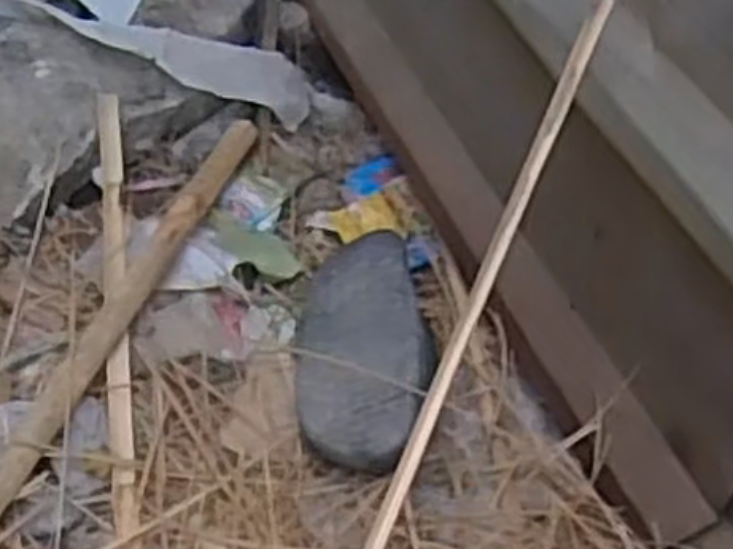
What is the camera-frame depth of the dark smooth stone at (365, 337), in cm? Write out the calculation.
Edges: (371, 232), (371, 474)
Actual span across the view ≈ 21.1 cm
Span in the image = 474 − 232 = 242 px
Focal length ≈ 1130 px
Distance = focal length × actual span / span in the image = 1130 × 21.1 / 242 = 98.5 cm
